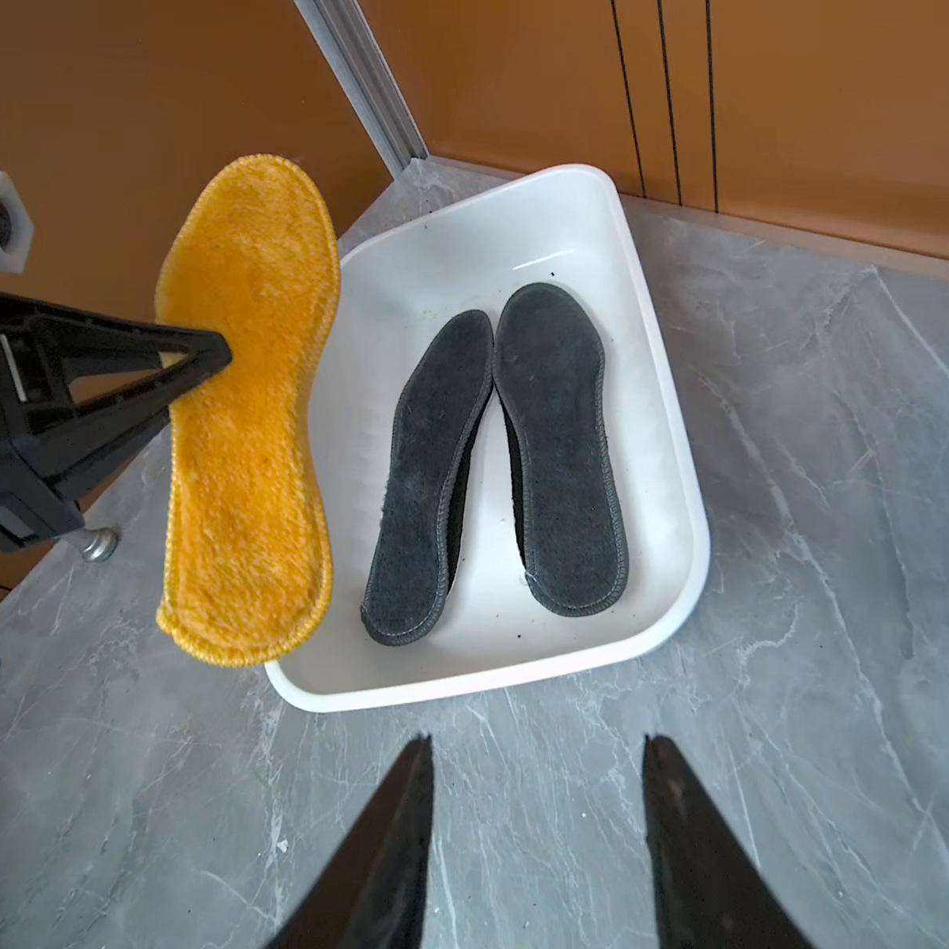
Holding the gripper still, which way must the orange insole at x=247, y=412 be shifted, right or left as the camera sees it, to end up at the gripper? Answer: right
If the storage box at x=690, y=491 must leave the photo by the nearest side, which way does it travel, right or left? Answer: right
